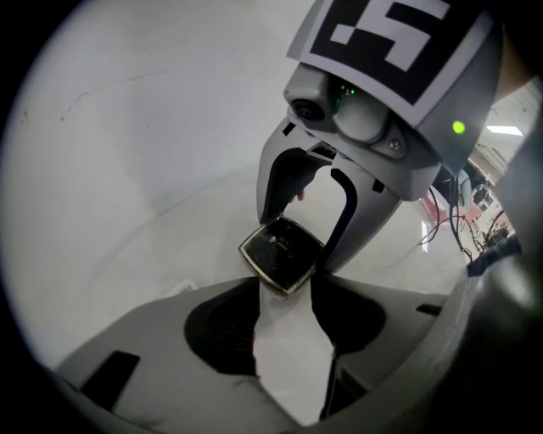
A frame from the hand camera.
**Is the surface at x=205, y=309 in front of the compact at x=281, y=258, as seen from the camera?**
Yes.

